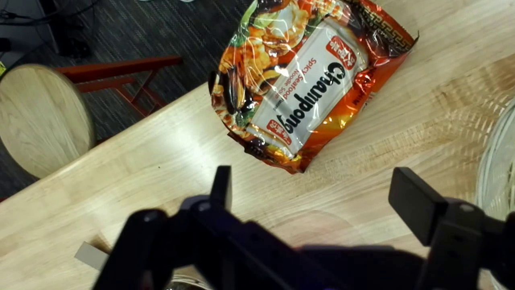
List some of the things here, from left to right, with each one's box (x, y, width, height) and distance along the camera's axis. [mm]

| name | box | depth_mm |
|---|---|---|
| round wooden stool | [0, 64, 96, 114] | 782 |
| red wooden chair | [55, 56, 127, 61] | 887 |
| orange noodle packet | [210, 0, 206, 173] | 248 |
| round woven bowl | [476, 99, 39, 191] | 236 |

